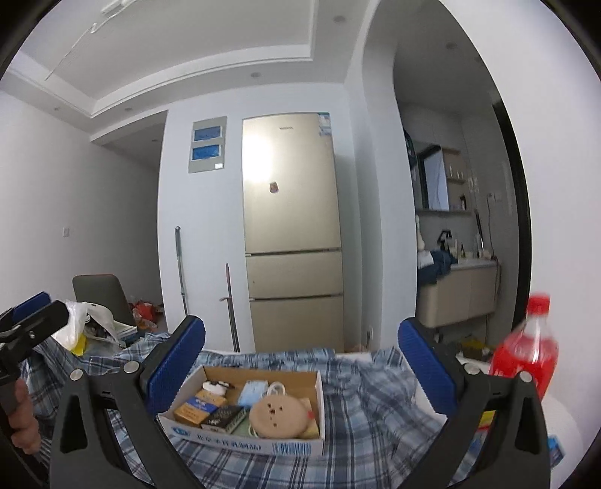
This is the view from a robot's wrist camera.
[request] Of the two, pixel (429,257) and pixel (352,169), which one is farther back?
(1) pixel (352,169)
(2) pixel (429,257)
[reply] (1)
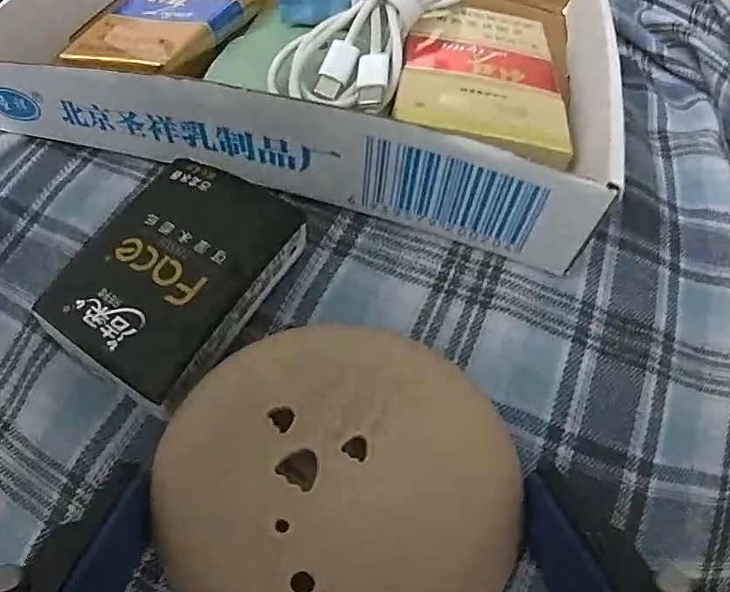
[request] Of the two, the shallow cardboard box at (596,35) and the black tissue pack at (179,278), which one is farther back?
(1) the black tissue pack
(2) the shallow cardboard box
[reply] (2)
